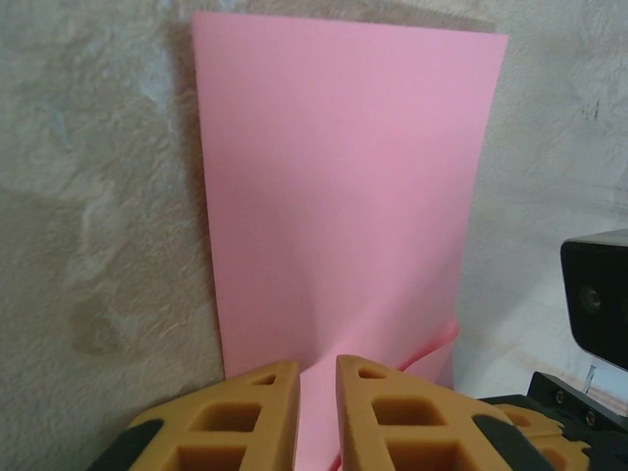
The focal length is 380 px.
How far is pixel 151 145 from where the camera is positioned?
5.6cm

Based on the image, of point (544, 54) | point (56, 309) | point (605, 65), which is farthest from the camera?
point (605, 65)

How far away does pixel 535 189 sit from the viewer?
0.17 m

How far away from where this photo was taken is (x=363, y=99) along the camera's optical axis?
8.3 cm

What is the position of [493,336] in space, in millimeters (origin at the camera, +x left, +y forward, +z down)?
(-93, 194, 53)

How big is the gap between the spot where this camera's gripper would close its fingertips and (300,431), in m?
0.02

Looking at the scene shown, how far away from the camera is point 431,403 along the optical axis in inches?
2.69

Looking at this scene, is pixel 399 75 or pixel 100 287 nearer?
pixel 100 287

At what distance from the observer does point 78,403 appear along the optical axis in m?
0.06

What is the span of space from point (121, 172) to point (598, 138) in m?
0.27

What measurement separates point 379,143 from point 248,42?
0.04m

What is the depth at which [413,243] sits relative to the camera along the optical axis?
0.373 ft

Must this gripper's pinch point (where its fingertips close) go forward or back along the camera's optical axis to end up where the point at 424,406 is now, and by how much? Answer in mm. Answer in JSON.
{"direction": "back", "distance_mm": 24}

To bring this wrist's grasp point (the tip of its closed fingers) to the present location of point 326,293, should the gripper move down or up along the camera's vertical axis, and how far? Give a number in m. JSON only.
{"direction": "up", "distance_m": 0.020}

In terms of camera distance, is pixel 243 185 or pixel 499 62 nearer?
pixel 243 185

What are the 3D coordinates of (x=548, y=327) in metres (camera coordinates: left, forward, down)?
(-0.174, 0.278, 0.069)

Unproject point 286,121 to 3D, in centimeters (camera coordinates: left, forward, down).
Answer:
(0.4, 7.1, -2.1)

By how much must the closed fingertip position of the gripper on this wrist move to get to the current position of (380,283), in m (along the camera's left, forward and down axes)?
(-0.019, 0.014, -0.020)

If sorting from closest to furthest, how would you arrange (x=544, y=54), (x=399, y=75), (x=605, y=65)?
(x=399, y=75)
(x=544, y=54)
(x=605, y=65)

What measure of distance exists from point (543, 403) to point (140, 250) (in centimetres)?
16.5

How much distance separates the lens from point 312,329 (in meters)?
0.09

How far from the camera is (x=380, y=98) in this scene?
3.41 inches

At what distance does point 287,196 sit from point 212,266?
0.02 meters

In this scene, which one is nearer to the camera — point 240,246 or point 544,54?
point 240,246

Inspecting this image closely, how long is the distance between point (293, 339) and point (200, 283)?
0.100ft

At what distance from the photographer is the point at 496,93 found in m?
0.12

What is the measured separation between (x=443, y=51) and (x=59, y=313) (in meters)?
0.10
